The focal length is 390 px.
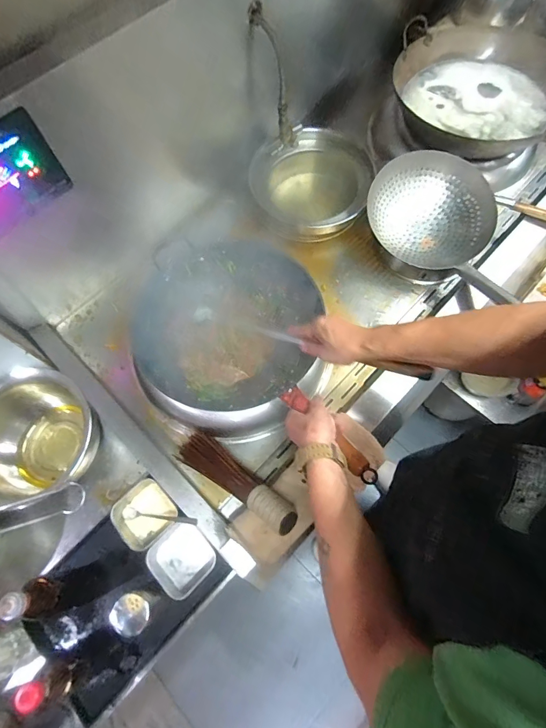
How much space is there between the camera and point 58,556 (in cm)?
75.9

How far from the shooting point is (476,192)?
0.940 meters

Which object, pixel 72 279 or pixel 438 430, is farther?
pixel 438 430

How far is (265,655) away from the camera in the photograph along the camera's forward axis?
1.401 metres

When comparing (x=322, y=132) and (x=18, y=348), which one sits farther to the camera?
(x=322, y=132)

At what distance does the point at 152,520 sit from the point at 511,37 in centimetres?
143.4

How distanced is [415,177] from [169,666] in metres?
1.747

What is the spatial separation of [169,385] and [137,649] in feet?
1.598

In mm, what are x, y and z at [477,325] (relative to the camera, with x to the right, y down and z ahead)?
(263, -49, 501)

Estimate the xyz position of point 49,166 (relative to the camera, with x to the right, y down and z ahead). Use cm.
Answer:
(-38.1, -33.6, 66.3)

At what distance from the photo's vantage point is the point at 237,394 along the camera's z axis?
783 millimetres

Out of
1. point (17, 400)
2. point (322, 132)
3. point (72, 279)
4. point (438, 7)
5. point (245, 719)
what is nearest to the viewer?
point (17, 400)

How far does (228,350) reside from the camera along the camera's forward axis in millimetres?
830

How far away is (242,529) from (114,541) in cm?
29.2

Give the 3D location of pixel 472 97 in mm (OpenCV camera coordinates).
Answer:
(523, -697, 1018)

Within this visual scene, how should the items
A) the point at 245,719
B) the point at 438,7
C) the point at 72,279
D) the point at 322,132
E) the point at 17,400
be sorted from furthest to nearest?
the point at 245,719 > the point at 438,7 > the point at 322,132 > the point at 72,279 > the point at 17,400

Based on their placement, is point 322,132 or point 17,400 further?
point 322,132

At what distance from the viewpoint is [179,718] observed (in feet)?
4.267

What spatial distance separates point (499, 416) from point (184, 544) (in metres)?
0.974

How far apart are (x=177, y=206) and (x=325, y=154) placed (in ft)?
1.354

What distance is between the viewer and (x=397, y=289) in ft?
3.086

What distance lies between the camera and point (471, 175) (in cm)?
94.1

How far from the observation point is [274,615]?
4.682 feet
